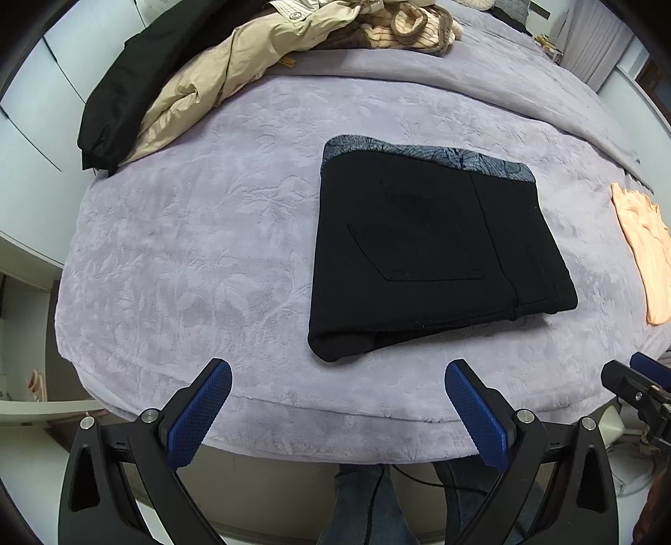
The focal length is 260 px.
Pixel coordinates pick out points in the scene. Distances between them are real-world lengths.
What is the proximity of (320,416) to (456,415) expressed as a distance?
0.137 m

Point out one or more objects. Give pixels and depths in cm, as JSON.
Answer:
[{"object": "lavender bed", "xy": [188, 234], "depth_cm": 28.2}, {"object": "patterned grey waistband", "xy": [424, 151], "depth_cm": 24.5}, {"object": "black pants", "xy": [432, 247], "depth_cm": 22.1}]

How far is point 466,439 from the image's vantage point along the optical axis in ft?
0.686

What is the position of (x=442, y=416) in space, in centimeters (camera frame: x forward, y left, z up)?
(21.5, -10.6, -13.3)

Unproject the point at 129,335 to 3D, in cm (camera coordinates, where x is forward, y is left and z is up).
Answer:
(24.1, 25.9, -6.6)

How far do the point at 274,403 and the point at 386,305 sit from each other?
0.141 metres

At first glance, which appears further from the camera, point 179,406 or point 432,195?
point 432,195

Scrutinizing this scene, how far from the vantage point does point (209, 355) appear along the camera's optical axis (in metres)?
0.237

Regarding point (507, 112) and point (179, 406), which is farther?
point (507, 112)

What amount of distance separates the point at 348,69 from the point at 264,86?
16.3 centimetres

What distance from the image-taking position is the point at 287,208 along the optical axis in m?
0.291

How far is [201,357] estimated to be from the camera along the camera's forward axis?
23.6 centimetres

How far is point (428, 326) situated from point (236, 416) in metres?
0.201

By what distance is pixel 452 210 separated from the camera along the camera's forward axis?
0.243 meters

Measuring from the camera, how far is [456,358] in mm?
233

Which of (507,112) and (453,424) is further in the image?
(507,112)

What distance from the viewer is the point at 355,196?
240 millimetres

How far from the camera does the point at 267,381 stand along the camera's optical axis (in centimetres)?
23.0
